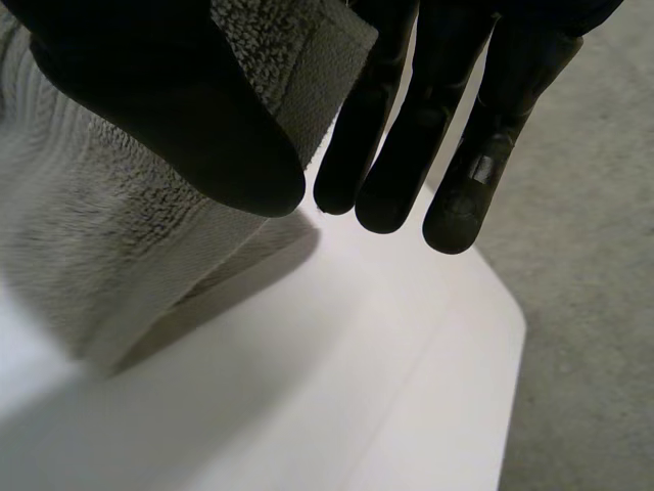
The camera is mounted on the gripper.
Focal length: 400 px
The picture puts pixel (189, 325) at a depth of 9.6 in.
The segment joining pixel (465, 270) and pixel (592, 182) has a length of 8.5 in.
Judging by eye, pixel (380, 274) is 16.2 in from the camera.
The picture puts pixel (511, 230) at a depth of 25.0 in.
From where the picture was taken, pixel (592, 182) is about 22.1 in away.
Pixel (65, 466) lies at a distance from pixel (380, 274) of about 11.8 in.
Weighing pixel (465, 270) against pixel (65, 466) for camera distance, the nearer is pixel (65, 466).
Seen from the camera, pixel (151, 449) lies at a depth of 7.8 in.
